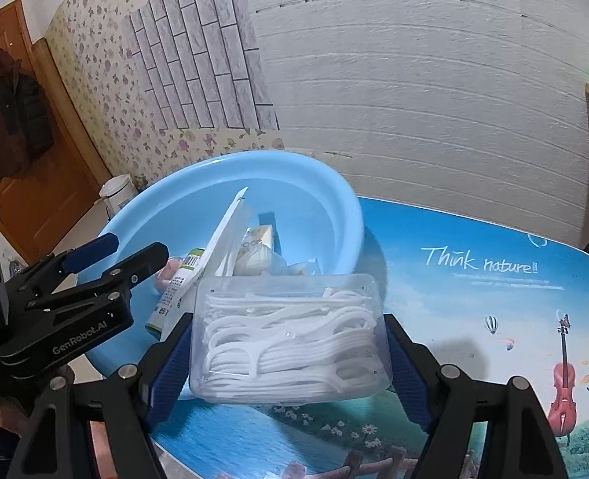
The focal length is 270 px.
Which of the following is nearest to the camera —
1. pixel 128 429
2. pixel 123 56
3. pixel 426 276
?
pixel 128 429

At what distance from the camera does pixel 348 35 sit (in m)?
0.514

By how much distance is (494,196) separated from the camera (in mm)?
622

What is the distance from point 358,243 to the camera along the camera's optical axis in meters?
0.163

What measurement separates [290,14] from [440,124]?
1.599ft

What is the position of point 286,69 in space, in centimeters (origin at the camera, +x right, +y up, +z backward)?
(-2.1, 48.8, -66.1)

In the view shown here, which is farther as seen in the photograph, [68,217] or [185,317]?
[68,217]

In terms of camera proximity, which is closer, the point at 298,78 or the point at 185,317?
the point at 185,317

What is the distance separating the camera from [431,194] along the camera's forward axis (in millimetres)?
740

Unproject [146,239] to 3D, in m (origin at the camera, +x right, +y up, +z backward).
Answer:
(-0.166, 0.000, -0.269)

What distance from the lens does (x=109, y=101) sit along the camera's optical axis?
1.097 metres

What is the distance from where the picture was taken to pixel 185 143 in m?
1.098

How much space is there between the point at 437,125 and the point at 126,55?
1.260m

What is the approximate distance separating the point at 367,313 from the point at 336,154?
30.41 inches

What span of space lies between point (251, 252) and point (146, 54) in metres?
1.085

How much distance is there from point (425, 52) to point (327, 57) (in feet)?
0.840

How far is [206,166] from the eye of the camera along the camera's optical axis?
291mm

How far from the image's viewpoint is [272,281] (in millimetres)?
118

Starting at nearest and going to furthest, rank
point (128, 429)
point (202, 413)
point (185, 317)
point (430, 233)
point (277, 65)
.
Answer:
point (128, 429)
point (185, 317)
point (202, 413)
point (430, 233)
point (277, 65)

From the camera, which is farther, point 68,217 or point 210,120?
point 68,217

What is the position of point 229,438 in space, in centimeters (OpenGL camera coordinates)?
(-5.1, -15.8, -16.6)

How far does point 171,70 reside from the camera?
806mm

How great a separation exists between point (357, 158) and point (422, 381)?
31.16 inches
